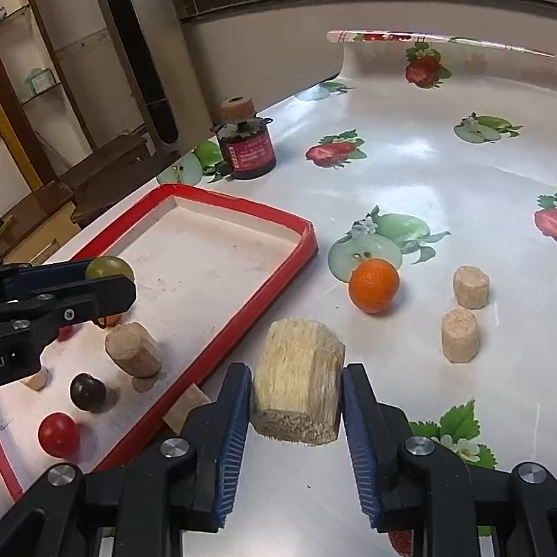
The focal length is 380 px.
What does the small orange seen at 375,281 measure across? Answer: 3.1cm.
What does the beige cylindrical chunk seen at 295,385 measure across? Answer: 2.6cm.
Measure the beige cylindrical chunk seen at 295,385 for me, longest side. Answer: 4.0cm.
Depth-wise, the cut block seen at 461,332 or the small orange seen at 375,281: which comes first? Answer: The cut block.
How far is the beige cylindrical chunk seen at 295,385 from where the picture was taken? Answer: 10.9cm.
